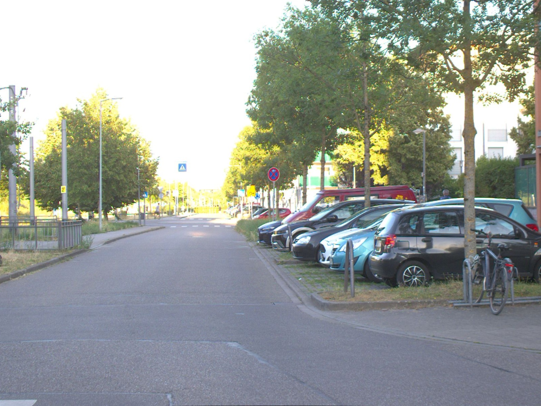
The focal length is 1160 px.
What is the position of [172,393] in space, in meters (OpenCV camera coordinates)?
(-0.82, 1.57, 9.64)

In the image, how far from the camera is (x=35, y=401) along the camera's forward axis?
360 inches

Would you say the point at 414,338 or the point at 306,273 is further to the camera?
the point at 306,273

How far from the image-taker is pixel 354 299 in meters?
18.3

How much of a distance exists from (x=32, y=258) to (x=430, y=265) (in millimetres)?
15473

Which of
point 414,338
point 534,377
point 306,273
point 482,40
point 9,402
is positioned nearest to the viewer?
point 9,402

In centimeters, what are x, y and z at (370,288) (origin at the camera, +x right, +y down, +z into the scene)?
(188, 159, 2176)

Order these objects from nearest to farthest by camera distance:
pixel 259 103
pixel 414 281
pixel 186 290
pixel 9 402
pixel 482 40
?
pixel 9 402
pixel 482 40
pixel 414 281
pixel 186 290
pixel 259 103

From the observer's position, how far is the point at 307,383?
10418 mm

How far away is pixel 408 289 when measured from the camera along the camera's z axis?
61.4ft

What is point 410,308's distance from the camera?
56.7 ft

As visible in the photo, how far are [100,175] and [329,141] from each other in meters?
35.4

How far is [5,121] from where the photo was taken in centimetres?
3173

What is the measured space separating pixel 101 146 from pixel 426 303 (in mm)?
61718

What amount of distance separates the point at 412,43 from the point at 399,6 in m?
1.42

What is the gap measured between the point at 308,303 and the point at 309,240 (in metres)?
9.08

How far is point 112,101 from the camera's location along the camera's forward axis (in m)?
77.7

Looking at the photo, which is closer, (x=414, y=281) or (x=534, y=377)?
(x=534, y=377)

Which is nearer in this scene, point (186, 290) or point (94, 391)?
point (94, 391)

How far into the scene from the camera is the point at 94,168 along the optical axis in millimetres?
75722

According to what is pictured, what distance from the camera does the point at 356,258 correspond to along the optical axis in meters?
22.7

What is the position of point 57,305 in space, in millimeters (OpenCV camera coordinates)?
(-3460, 1662, 18854)

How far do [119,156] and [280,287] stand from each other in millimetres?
55454
